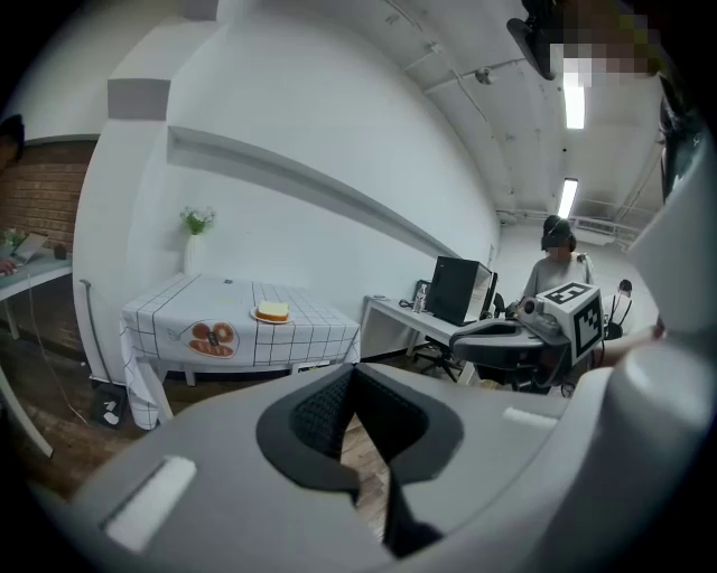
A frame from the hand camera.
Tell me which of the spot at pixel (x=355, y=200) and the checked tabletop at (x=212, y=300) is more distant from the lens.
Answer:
The spot at pixel (x=355, y=200) is more distant.
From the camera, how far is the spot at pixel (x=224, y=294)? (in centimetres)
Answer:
It's about 56.1 centimetres away.
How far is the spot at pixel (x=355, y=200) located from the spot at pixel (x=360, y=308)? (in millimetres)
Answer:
Close to 784 millimetres.
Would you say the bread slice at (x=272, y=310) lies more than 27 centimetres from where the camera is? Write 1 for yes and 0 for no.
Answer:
1
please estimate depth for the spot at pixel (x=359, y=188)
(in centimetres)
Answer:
Looks like 92.2 centimetres.
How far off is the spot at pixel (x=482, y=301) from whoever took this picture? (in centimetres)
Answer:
Depth: 110.8 centimetres.
